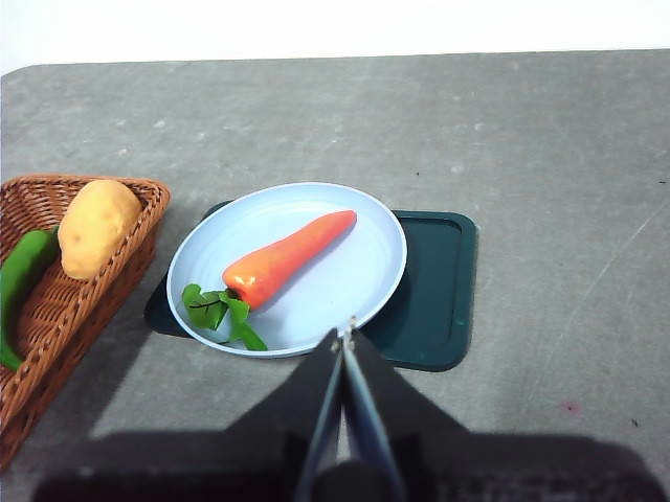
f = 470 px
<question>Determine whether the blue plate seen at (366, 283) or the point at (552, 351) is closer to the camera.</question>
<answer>point at (552, 351)</answer>
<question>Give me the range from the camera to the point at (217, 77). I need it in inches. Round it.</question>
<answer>30</answer>
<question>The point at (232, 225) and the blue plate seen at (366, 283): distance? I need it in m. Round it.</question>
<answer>0.15</answer>
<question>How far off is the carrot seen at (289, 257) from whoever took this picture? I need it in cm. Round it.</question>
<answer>39</answer>
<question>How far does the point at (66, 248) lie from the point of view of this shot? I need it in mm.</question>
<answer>396</answer>
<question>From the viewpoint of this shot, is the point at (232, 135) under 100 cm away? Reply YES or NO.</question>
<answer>YES</answer>
